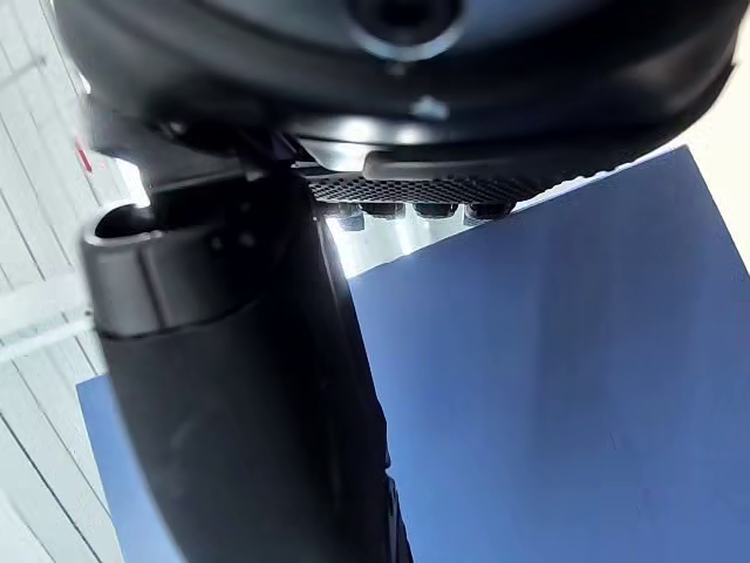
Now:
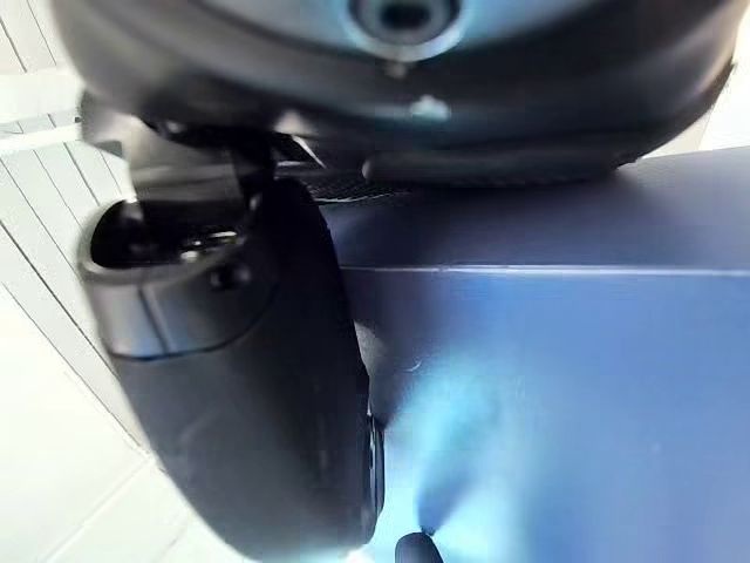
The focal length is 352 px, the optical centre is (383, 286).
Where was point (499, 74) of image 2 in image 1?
on the gripper
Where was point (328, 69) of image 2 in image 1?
on the gripper
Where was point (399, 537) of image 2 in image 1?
out of view
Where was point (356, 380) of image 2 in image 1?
on the gripper
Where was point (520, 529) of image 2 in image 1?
out of view
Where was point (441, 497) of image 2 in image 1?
out of view
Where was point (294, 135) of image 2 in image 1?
on the gripper
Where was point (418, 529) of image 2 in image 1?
out of view
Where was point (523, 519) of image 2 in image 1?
out of view
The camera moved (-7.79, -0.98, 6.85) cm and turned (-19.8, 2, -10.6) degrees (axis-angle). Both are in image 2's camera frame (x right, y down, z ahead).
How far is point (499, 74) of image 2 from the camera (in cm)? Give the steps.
Match in image 1: it moves with the camera, so can't triangulate
Estimated depth ≈ 4.5 cm
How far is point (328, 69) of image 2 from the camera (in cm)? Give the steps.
Match in image 1: it moves with the camera, so can't triangulate
Estimated depth ≈ 4.2 cm
